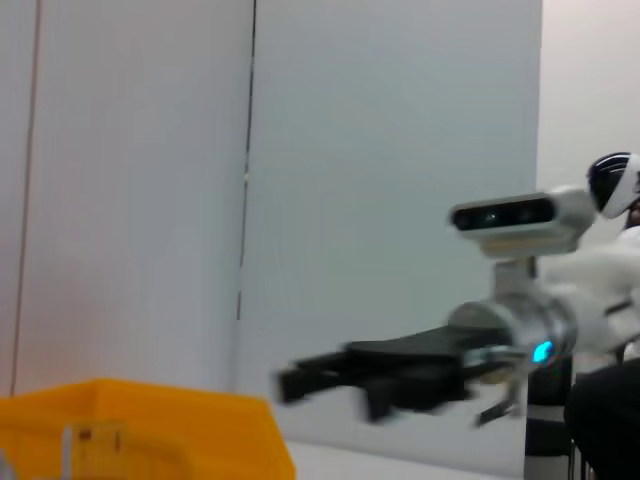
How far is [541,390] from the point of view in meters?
2.46

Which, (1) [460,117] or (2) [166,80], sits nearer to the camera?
(2) [166,80]

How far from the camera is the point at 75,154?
1.811 ft

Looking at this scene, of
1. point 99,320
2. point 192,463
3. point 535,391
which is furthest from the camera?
point 535,391

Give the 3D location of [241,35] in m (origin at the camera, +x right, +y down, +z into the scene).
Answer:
(-0.098, -0.282, 0.831)

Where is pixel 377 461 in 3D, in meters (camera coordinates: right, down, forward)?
(0.080, 0.273, 0.764)

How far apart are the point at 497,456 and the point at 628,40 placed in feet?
7.58

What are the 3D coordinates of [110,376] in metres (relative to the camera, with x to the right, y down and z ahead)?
(-0.203, 0.134, 0.612)

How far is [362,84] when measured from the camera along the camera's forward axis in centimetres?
81.3

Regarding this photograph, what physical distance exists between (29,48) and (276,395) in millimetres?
524

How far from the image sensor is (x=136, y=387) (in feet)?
1.85

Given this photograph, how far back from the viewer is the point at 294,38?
0.85 meters

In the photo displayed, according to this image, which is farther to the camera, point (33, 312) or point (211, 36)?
point (211, 36)

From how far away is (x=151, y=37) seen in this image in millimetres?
647

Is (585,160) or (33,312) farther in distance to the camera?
(585,160)

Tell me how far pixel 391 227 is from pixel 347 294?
0.347 feet

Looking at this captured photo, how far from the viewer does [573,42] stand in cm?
255.3

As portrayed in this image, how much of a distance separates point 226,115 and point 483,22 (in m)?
0.35

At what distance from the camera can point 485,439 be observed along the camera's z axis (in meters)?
0.74

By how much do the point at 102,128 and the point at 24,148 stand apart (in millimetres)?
97

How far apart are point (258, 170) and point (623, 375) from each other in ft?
2.38

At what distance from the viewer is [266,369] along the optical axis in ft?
2.74

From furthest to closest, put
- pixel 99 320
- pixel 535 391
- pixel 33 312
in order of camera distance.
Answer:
pixel 535 391 → pixel 99 320 → pixel 33 312
